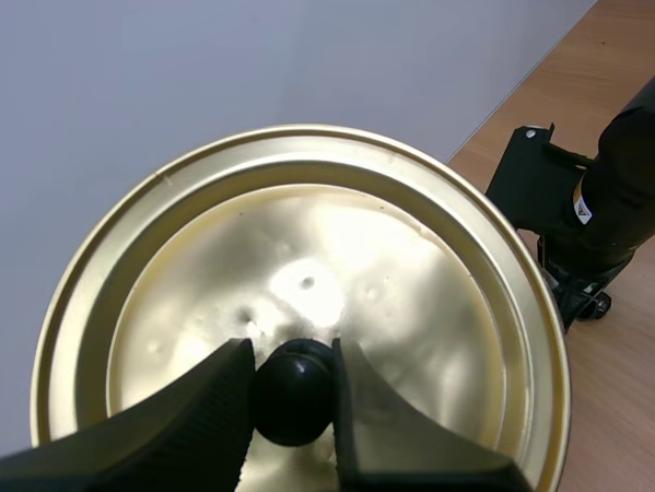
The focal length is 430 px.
How much extra depth does the spot at pixel x=594, y=326 have over the lid at x=441, y=317 in metres? Return JSON.
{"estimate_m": 0.269}

Depth estimate for the spot at pixel x=221, y=49, please. (Unit: metres) Return JSON.
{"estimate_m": 0.285}

nearer the camera? the spot at pixel x=587, y=465 or the spot at pixel x=486, y=429
Return JSON.
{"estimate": "spot at pixel x=486, y=429"}

Compute the depth of the spot at pixel x=43, y=114 in camera coordinates. (Unit: metres) Return JSON.
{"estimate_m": 0.235}

